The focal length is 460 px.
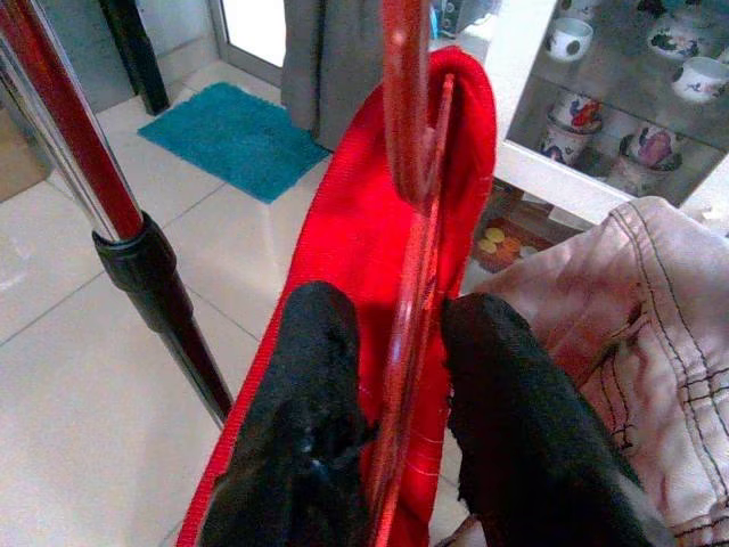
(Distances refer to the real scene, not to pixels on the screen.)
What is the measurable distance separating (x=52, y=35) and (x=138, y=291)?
0.119 m

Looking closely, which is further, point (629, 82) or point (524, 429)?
point (629, 82)

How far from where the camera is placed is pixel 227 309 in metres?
0.981

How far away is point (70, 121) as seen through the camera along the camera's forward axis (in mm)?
157

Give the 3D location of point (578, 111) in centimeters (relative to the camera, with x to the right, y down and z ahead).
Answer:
(28.4, -22.0, 62.0)

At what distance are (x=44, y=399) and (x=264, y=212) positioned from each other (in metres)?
0.597

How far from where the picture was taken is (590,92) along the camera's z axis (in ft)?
1.941

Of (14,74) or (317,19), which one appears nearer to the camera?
(14,74)

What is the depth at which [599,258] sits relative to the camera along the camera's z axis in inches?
9.84

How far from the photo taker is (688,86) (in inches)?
20.86

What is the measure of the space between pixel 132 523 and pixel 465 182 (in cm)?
83.9

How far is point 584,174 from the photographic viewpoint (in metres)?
0.636

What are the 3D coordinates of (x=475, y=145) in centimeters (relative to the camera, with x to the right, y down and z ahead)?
(3.4, -4.0, 14.5)

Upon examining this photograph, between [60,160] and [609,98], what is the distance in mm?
624

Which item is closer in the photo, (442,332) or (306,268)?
(442,332)

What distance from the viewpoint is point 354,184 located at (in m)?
0.146

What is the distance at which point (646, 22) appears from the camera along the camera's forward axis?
1.855 ft

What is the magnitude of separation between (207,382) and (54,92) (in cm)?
21.8

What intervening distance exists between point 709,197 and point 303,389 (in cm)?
63.2

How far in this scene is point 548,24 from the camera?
50.8 centimetres

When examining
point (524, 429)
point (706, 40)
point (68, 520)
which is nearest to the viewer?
point (524, 429)

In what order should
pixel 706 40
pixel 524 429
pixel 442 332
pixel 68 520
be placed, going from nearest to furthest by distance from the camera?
pixel 524 429
pixel 442 332
pixel 706 40
pixel 68 520

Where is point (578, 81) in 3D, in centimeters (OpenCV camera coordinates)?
(26.9, -24.6, 58.6)
